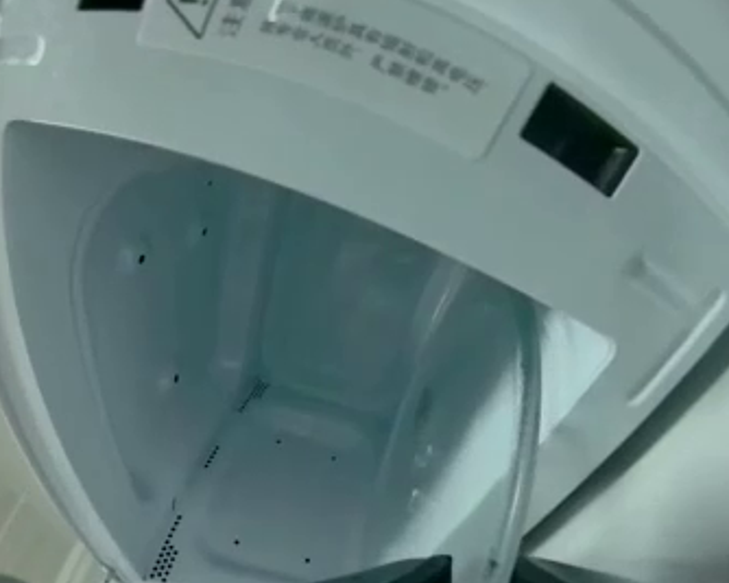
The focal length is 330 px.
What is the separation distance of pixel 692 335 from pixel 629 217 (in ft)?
0.13

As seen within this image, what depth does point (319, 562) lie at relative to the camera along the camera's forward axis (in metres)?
0.24

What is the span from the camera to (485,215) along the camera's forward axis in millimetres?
69

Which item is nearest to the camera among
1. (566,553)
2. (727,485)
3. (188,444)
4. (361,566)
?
(727,485)

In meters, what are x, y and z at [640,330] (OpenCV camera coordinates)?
(0.069, 0.006, 0.064)

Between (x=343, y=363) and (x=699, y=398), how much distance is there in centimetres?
33.7

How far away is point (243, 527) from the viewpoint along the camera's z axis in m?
0.26

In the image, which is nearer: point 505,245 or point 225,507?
point 505,245

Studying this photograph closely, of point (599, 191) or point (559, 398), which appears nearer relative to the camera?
point (599, 191)

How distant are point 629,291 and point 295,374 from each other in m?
0.37

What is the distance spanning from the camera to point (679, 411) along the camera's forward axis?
70 millimetres

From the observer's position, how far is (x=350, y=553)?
24.7 cm

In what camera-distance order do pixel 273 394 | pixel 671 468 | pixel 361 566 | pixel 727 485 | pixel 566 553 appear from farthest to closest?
pixel 273 394 > pixel 361 566 > pixel 566 553 > pixel 671 468 > pixel 727 485

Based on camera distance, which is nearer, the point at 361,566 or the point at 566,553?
the point at 566,553

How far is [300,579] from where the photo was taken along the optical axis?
218 mm

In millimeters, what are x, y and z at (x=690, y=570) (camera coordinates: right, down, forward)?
(90, 78, 40)

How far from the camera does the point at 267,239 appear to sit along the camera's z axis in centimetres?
32.5

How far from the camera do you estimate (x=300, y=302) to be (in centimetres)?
35.4

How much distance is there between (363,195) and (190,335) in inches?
10.21

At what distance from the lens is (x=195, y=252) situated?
258 mm

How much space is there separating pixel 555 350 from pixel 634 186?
56mm

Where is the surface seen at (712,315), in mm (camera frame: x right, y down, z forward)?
(88, -1, 55)
